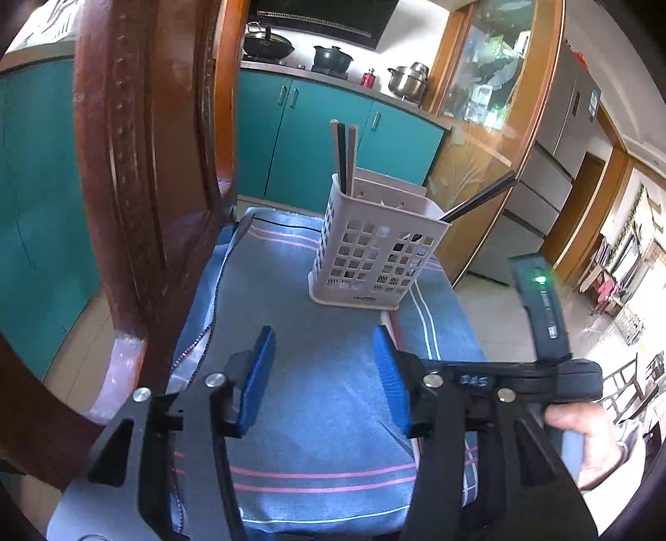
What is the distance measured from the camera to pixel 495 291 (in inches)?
51.50

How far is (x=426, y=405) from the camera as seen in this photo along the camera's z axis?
6.5 cm

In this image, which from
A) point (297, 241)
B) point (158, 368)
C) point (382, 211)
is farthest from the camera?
point (297, 241)

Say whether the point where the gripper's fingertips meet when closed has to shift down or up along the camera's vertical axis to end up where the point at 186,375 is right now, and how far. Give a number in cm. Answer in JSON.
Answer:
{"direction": "down", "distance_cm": 5.4}

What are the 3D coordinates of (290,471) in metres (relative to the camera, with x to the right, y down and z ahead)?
(-0.026, 0.164, 0.158)

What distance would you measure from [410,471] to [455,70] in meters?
1.539

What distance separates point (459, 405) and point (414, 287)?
1.081ft

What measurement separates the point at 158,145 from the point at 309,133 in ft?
3.265

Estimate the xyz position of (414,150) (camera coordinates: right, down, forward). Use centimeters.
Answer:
(42.1, -54.4, 101.4)

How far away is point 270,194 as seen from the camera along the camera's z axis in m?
1.164

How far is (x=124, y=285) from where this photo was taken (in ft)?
0.365

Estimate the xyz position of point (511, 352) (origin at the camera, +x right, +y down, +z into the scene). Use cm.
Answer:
(99.6, 43.5, 101.6)

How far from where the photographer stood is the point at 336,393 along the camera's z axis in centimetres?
22.6

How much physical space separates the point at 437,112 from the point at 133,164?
1.435 meters

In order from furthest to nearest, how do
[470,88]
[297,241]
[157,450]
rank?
[470,88], [297,241], [157,450]

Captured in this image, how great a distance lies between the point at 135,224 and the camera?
0.367 feet

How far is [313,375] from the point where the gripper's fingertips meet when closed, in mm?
127

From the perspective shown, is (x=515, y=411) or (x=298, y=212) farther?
(x=298, y=212)

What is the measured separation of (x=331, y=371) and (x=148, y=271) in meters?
0.193

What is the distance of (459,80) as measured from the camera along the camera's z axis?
85.9 cm

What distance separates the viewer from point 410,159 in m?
1.043

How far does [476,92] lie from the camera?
736mm

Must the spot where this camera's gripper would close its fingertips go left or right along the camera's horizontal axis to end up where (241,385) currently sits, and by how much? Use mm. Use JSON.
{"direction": "left", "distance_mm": 26}

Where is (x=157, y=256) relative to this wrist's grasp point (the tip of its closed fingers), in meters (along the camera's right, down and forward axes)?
(-0.107, -0.043, 0.010)

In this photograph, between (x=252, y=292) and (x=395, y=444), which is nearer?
(x=395, y=444)

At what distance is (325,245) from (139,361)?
205 millimetres

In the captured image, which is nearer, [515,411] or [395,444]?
[515,411]
